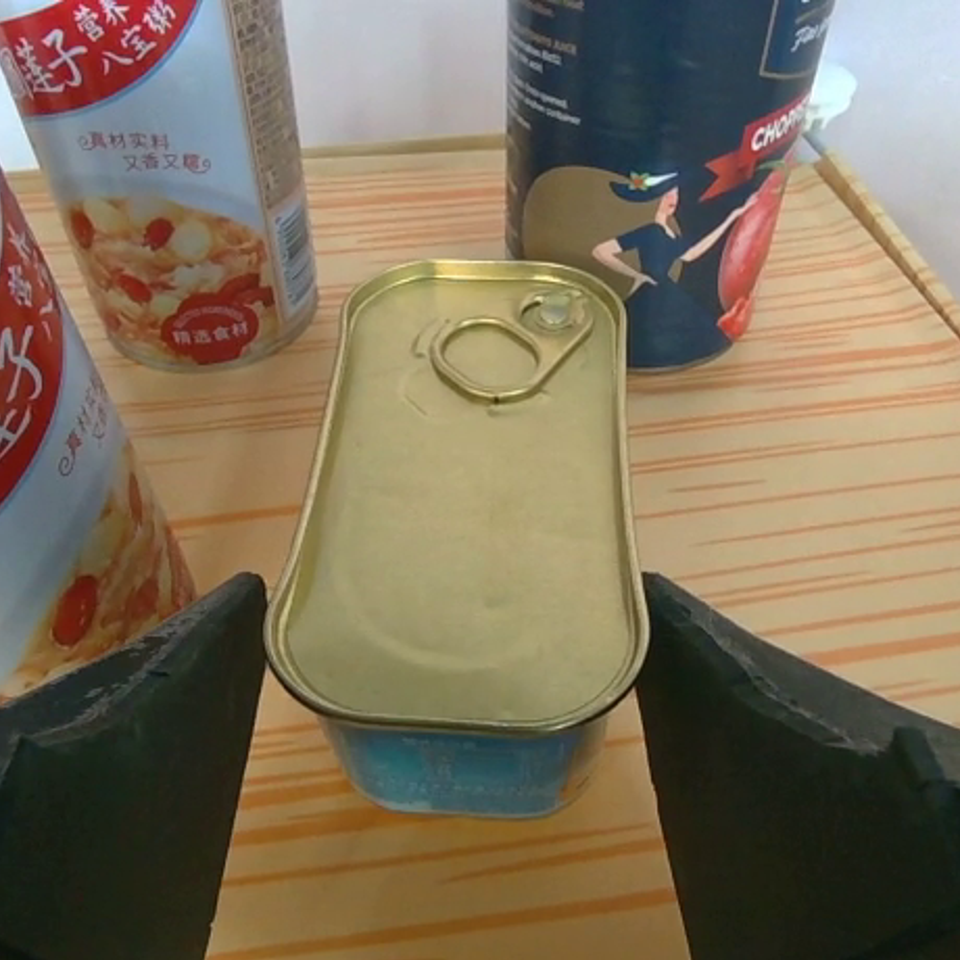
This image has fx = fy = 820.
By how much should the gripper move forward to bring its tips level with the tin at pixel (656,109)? 9.2 cm
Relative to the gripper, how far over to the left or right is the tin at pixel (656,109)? 4.5 cm to the right
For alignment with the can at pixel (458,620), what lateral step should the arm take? 0.2 cm to the right
